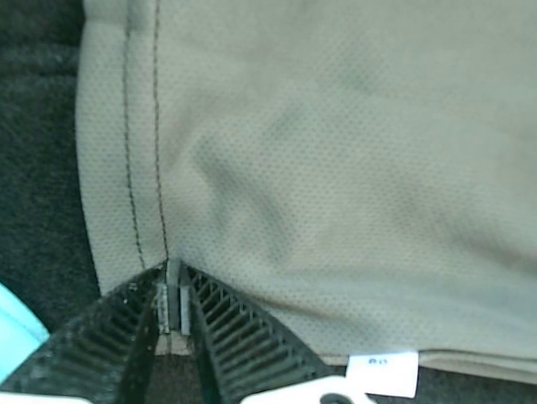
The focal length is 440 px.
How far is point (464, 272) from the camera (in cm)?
16.1
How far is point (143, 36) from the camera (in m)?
0.135
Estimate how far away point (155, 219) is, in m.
0.143
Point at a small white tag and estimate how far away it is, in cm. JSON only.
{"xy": [382, 370], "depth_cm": 15.3}
